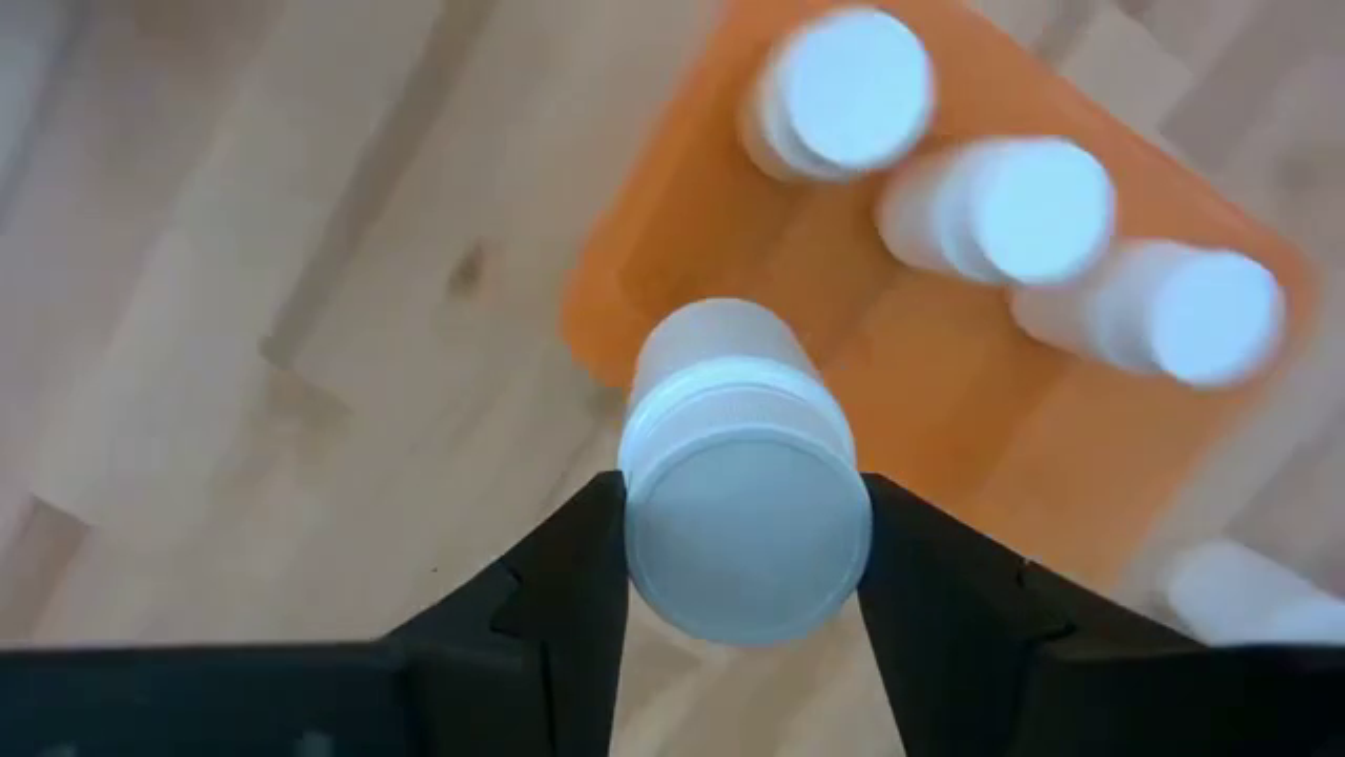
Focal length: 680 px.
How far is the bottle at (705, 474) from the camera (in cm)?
9.4
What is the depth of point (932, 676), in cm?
7.7
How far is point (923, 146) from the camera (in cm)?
25.1
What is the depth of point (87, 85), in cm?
23.5
